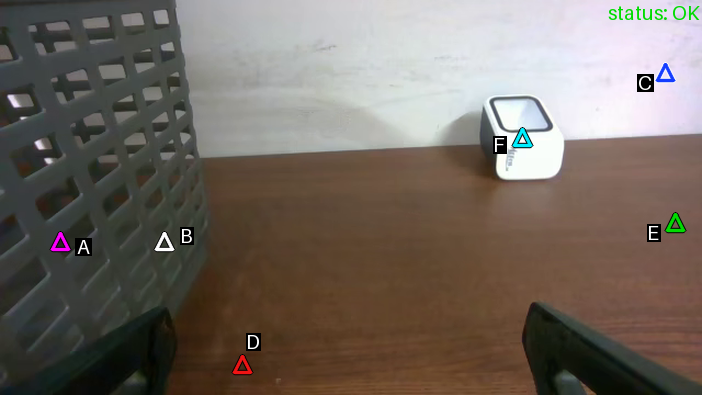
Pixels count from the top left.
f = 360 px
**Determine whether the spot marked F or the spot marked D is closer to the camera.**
spot marked D

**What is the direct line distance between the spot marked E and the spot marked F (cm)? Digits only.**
19.2

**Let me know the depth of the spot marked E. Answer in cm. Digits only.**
40.3

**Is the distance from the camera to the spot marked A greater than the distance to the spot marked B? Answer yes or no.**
No

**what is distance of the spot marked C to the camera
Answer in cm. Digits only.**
56.4

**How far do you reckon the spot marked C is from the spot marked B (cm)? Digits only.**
74.8

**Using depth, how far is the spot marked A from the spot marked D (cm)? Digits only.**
15.6

